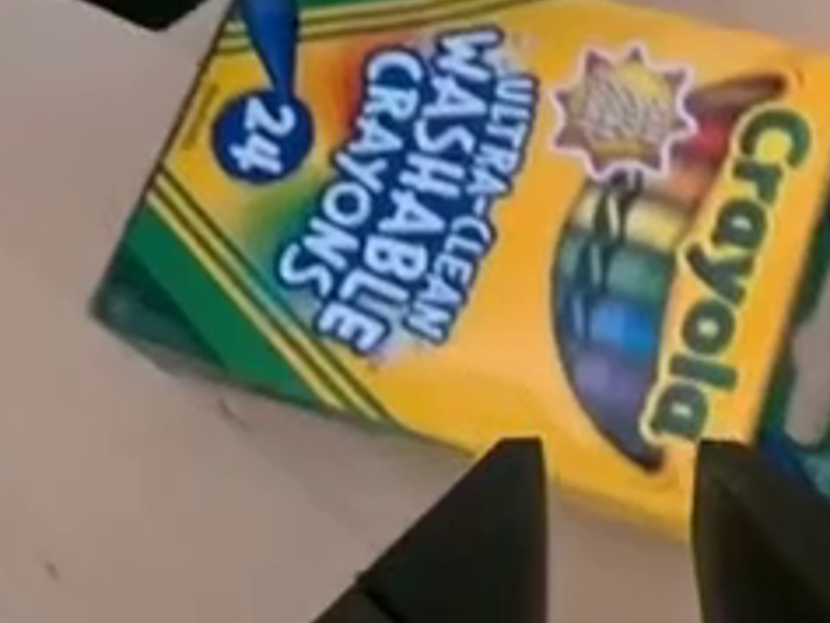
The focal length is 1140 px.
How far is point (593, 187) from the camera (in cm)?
16.4
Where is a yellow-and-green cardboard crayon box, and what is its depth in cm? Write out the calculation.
Location: (467, 239)
Opposite edges: (190, 99), (790, 303)
Span in the image = √((790 - 190)² + (303 - 99)²) = 634 px
Actual span ≈ 9.7 cm
Depth = focal length · actual span / span in the image = 1140 · 9.7 / 634 = 17.4 cm
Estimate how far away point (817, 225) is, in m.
0.16
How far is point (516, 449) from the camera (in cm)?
10.0
